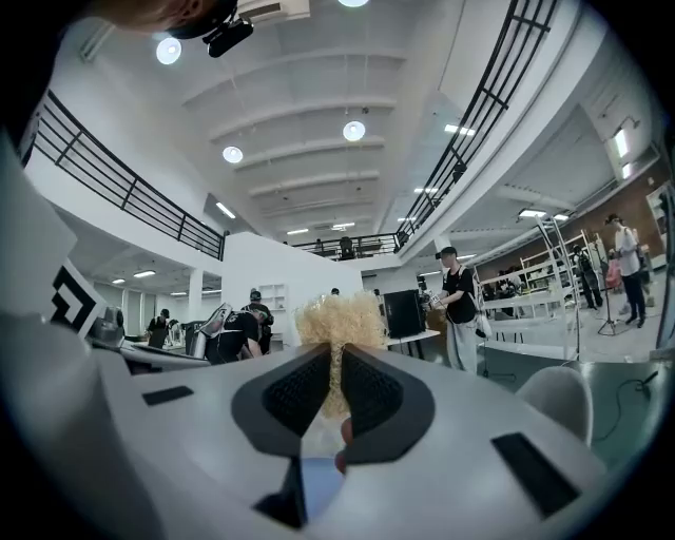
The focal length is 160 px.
(1) Now determine: the sponge at (338, 320) or the surface at (246, 272), which is farther from the camera?
Solution: the surface at (246, 272)
(2) The surface at (373, 187) is how far from the camera? No need to be exact.
Solution: 5.7 meters
(3) Guess how far the surface at (313, 273) is from the lens. No need to be exact.
Solution: 3.8 meters
(4) Need to know the nearer one: the surface at (327, 156) or the surface at (205, 231).
Solution: the surface at (205, 231)
(5) What is the depth value of the surface at (213, 275)? No need to be exact.
Solution: 3.5 meters
(6) please estimate depth for the surface at (358, 257)
No need to be exact.
Solution: 5.6 meters
(7) Distance between the surface at (246, 272) and the sponge at (338, 320) please
No need to be exact.
Solution: 4.2 meters
